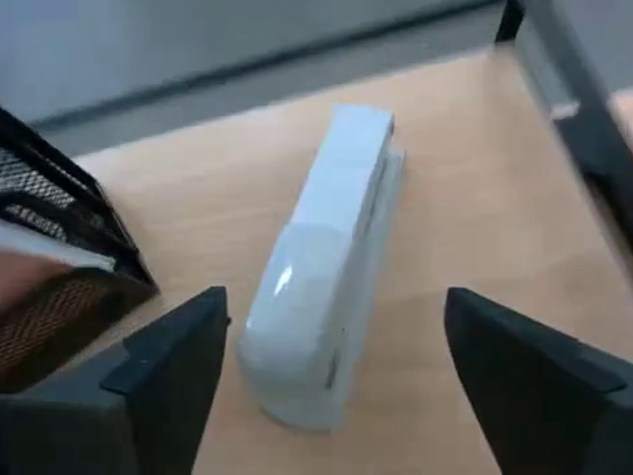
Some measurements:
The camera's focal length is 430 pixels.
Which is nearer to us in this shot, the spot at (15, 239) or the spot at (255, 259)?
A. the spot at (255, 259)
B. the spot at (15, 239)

B

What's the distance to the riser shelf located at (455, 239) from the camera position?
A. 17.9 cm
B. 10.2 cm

A

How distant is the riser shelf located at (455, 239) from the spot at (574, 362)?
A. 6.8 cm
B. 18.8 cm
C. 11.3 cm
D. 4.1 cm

C

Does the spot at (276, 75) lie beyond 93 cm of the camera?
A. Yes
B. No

A

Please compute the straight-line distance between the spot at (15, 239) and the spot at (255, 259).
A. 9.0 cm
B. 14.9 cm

A

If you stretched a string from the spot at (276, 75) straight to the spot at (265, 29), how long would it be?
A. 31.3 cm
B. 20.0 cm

B

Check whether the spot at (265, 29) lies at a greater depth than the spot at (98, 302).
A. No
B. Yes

B

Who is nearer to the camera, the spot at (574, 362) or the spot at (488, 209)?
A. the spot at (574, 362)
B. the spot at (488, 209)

A

